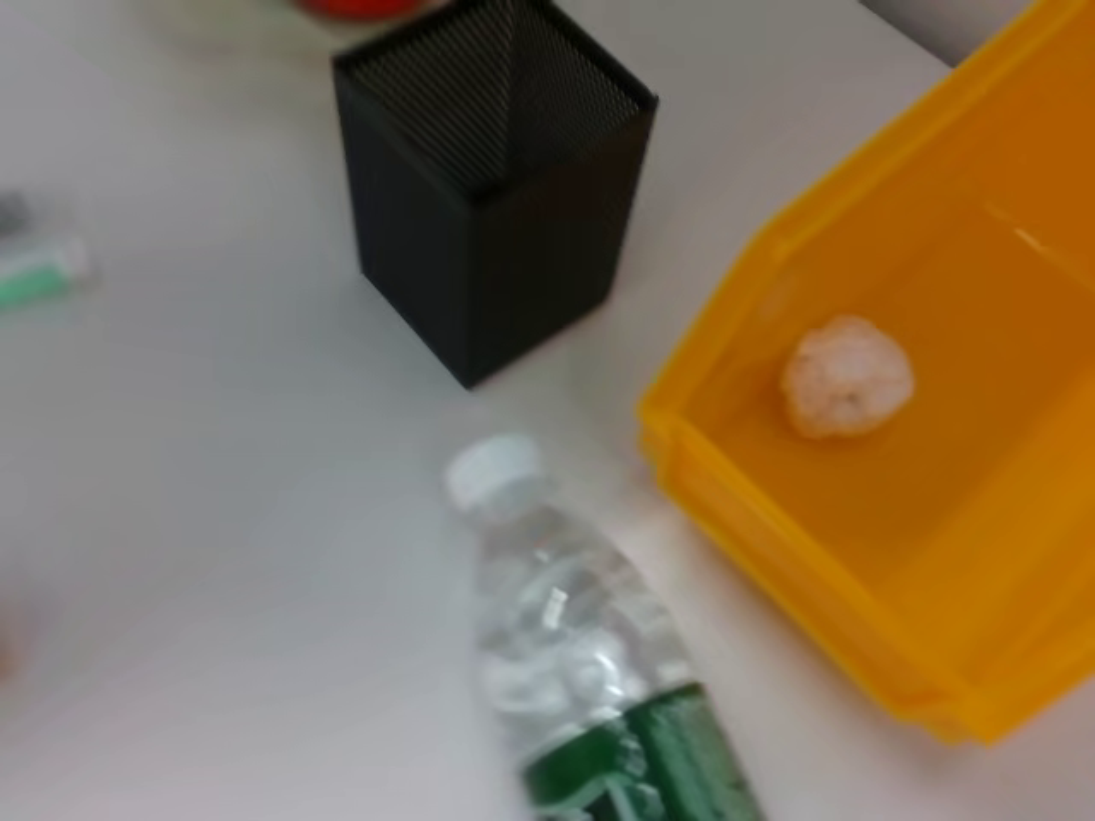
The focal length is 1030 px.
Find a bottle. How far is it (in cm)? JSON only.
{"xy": [599, 702], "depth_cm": 28.5}
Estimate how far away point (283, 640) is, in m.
0.332
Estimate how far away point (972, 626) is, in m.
0.355
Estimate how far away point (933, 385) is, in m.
0.400
